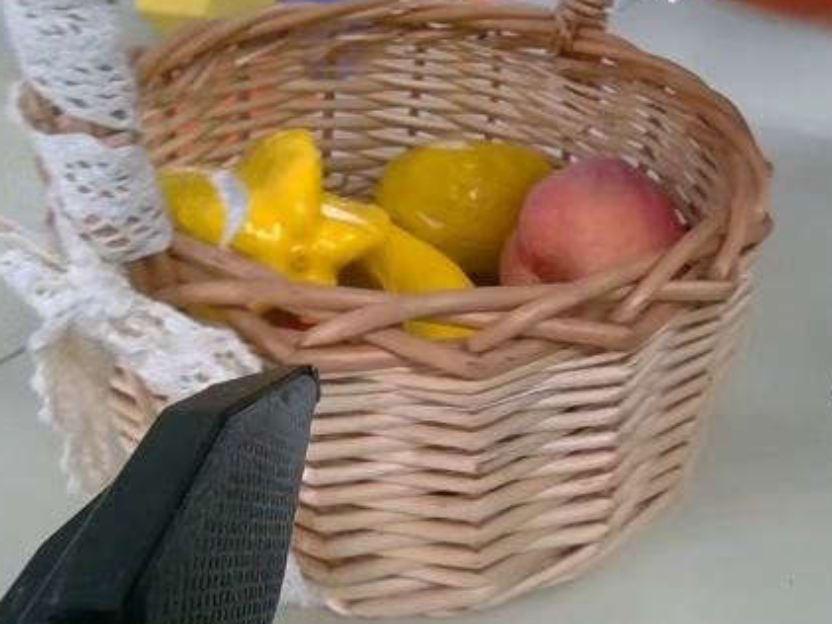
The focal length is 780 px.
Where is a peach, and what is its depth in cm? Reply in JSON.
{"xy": [593, 222], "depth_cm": 24.9}
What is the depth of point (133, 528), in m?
0.063
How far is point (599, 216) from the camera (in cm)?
24.9
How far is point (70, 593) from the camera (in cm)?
5.8
